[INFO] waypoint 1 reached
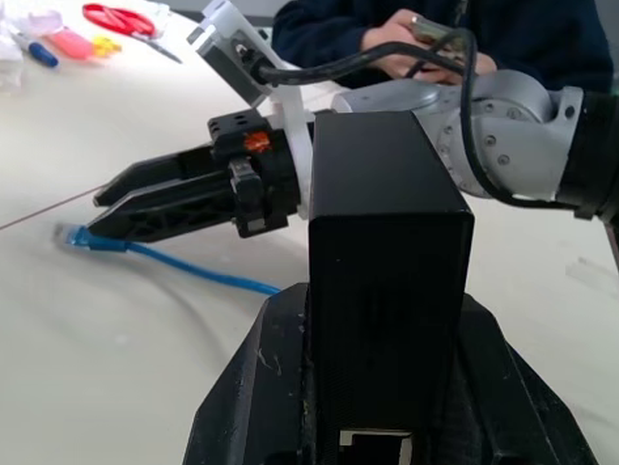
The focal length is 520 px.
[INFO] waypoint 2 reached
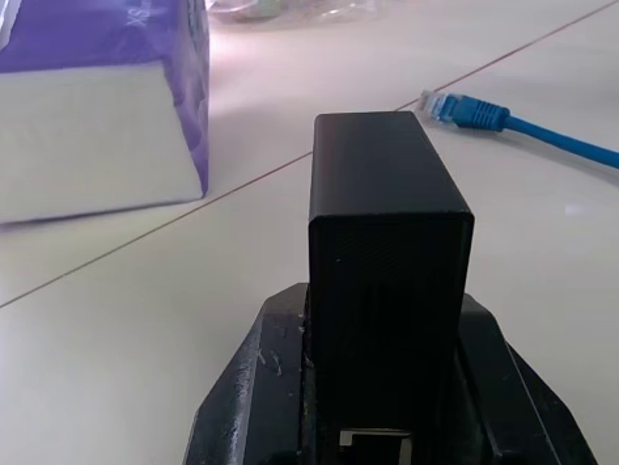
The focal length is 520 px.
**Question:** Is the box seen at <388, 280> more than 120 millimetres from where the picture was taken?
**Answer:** no

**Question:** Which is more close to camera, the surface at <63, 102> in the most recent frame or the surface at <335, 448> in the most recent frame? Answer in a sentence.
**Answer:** I'd say the surface at <335, 448> in the most recent frame.

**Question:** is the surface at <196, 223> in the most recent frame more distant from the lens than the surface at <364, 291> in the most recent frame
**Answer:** yes

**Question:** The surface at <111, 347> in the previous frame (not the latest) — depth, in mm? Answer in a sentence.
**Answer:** Its depth is about 222 millimetres.

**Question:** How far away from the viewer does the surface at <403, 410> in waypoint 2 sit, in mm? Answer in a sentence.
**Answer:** The camera is 72 millimetres from the surface at <403, 410> in waypoint 2.

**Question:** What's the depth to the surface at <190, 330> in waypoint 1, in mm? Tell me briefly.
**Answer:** Around 241 millimetres.

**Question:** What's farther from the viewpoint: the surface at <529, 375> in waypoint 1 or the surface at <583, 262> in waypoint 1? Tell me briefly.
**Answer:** Probably the surface at <583, 262> in waypoint 1.

